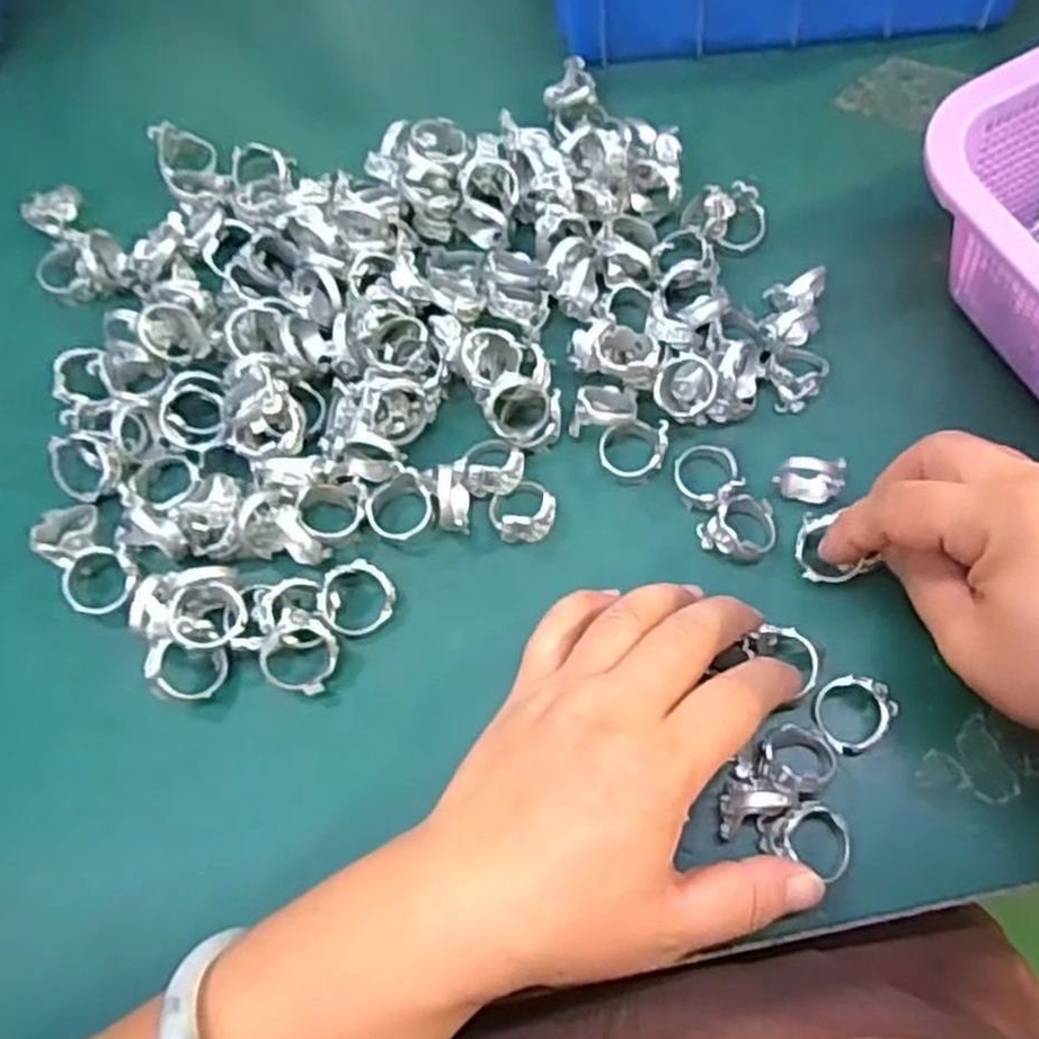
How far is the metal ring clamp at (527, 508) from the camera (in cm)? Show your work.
Opposite edges: (488, 512), (557, 512)
True size ≈ 2.6 cm
Size in the image = 557 − 488 = 69 px
Focal length ≈ 850 px
Depth = focal length × true size / size in the image = 850 × 2.6 / 69 = 32.0 cm
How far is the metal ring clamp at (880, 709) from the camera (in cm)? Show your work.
Opposite edges: (811, 714), (897, 714)
True size ≈ 3.0 cm
Size in the image = 897 − 811 = 86 px
Depth = focal length × true size / size in the image = 850 × 3.0 / 86 = 29.7 cm
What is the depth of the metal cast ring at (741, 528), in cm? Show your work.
Opposite edges: (696, 528), (776, 528)
True size ≈ 3.0 cm
Size in the image = 776 − 696 = 80 px
Depth = focal length × true size / size in the image = 850 × 3.0 / 80 = 31.9 cm
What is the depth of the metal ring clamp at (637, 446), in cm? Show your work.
Opposite edges: (597, 450), (667, 450)
True size ≈ 2.8 cm
Size in the image = 667 − 597 = 70 px
Depth = focal length × true size / size in the image = 850 × 2.8 / 70 = 34.0 cm
